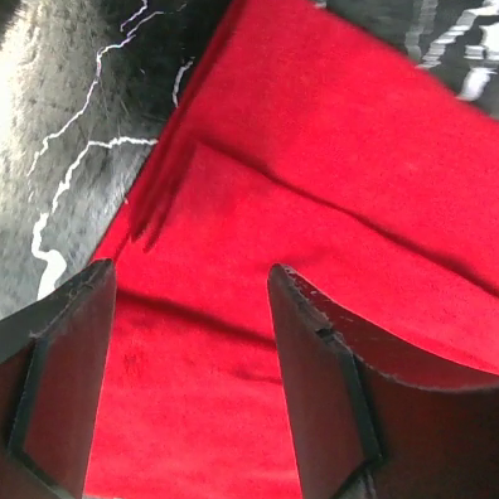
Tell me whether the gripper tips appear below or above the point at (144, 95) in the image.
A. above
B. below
B. below
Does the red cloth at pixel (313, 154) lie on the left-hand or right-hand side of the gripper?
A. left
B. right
B. right
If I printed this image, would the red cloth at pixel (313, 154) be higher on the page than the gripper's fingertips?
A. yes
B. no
A. yes
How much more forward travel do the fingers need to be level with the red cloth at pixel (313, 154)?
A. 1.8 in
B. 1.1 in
A. 1.8 in
